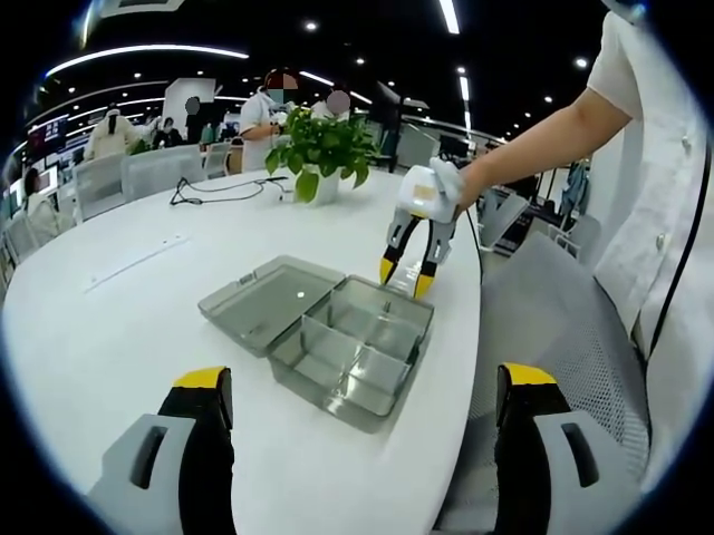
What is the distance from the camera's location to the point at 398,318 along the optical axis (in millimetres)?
293

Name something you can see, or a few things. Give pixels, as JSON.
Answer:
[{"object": "box", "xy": [357, 346]}]

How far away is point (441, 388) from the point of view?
22.1 cm

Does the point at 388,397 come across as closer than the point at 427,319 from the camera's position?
Yes

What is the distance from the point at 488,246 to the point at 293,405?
1.255 m

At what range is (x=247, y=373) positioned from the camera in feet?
0.651

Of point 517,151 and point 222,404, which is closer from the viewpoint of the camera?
point 222,404

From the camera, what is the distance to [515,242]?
263.1 centimetres

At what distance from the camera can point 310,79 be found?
3645 mm

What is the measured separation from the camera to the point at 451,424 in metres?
0.181

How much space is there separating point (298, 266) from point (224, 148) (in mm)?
2910

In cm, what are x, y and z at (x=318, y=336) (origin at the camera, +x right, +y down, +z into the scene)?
(-4.3, 6.9, 22.4)

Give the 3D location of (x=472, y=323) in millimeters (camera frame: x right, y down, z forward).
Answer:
(168, 87, 323)

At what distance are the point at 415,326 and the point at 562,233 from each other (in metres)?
2.545

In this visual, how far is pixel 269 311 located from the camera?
0.250 meters

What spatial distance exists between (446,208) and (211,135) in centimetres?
399.3

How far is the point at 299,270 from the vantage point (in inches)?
13.22

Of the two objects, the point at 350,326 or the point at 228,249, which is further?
the point at 228,249
